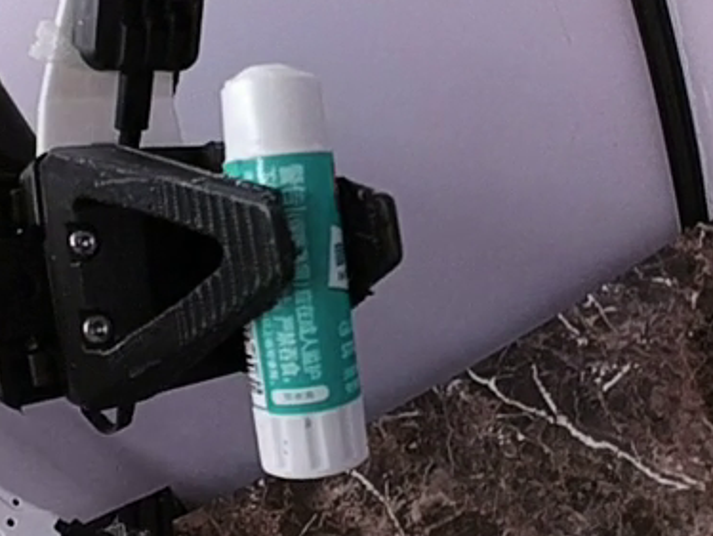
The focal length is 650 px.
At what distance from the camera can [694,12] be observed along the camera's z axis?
60.9 centimetres

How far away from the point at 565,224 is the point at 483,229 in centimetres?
10.7

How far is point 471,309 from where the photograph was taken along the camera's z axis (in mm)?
707

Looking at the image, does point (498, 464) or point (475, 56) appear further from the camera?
point (475, 56)

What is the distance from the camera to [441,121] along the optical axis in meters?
0.63

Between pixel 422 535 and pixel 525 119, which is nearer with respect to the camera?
pixel 422 535

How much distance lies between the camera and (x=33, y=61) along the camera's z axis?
49.8cm

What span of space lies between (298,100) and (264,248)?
0.03 m

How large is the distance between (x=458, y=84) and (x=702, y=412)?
0.39m

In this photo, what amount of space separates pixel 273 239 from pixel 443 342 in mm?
611

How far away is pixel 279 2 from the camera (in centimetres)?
55.0

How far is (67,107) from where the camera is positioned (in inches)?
7.15

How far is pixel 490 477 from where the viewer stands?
1.774 feet

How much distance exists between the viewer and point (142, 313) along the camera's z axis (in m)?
0.15

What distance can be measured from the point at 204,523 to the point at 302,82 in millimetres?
592

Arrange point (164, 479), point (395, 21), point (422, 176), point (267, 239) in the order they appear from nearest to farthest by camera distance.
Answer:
point (267, 239) < point (395, 21) < point (422, 176) < point (164, 479)

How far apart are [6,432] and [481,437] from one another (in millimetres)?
487

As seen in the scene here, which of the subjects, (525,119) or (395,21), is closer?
(395,21)

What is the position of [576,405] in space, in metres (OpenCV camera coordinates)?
(0.201, 0.127, 0.569)

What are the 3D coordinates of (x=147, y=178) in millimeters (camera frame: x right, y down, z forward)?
(-44, -19, 133)

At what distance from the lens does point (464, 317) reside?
27.85 inches

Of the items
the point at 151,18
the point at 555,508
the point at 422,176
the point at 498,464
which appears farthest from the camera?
the point at 422,176

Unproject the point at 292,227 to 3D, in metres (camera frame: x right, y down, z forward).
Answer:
(-0.012, -0.008, 0.125)
